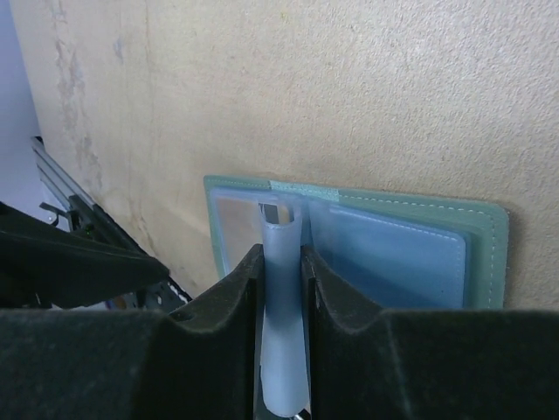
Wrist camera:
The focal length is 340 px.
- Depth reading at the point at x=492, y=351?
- 0.032m
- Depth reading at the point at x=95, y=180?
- 0.389m
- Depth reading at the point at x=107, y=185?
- 0.362m
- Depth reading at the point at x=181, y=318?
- 0.072m
